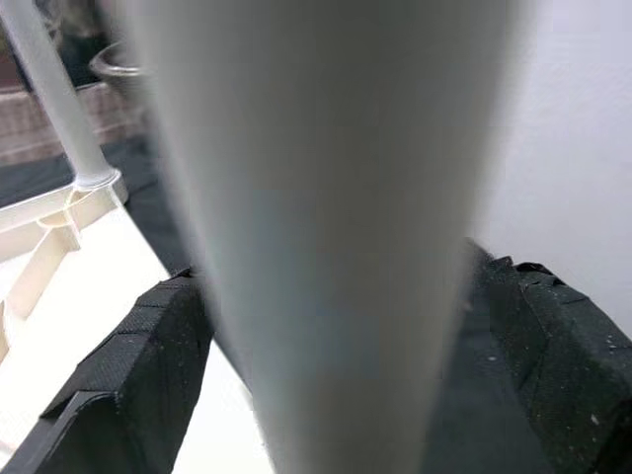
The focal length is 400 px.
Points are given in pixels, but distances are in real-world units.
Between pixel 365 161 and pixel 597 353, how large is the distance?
0.158 feet

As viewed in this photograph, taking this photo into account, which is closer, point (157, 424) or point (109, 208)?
point (157, 424)

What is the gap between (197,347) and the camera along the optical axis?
0.277 feet

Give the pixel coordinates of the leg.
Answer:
[326, 227]

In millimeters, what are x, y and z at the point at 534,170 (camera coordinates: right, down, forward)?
(179, -54, 332)

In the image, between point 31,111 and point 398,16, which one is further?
point 31,111

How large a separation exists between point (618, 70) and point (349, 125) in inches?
11.04

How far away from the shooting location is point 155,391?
0.219ft

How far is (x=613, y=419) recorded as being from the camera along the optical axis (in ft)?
0.20

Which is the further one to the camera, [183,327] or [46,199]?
[46,199]

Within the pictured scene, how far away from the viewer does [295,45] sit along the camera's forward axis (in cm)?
6.0

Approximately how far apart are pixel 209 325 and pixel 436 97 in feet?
0.23

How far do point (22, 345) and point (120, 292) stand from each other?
8.1 centimetres

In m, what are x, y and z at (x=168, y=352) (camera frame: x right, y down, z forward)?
(-0.028, 0.021, 0.071)

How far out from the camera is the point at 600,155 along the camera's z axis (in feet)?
0.92

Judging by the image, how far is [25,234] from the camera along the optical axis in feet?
1.39

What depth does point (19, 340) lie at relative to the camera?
319mm

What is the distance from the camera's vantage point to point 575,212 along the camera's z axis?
31.1 centimetres
